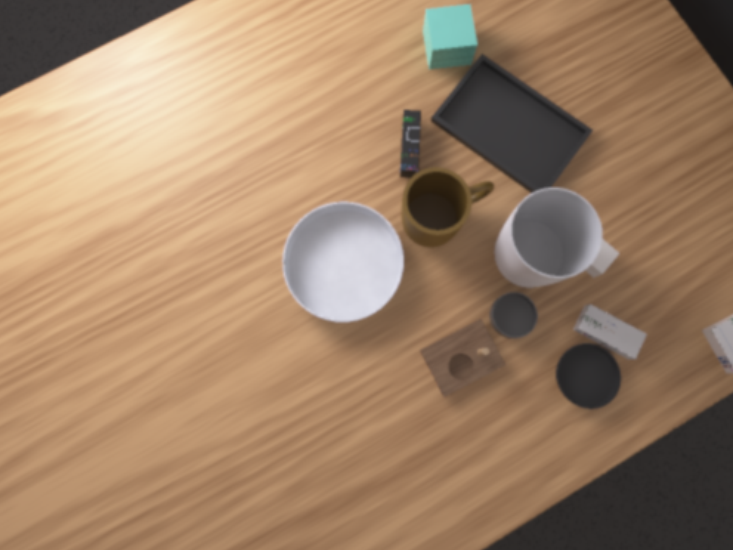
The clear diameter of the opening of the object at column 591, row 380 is 3 inches.
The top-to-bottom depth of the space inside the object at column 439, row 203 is 3 inches.
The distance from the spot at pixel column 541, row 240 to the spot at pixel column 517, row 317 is 4 inches.
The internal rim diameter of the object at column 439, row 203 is 3 inches.
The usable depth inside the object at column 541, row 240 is 5 inches.
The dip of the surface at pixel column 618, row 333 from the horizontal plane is 0 deg.
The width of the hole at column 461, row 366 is 1 inch.
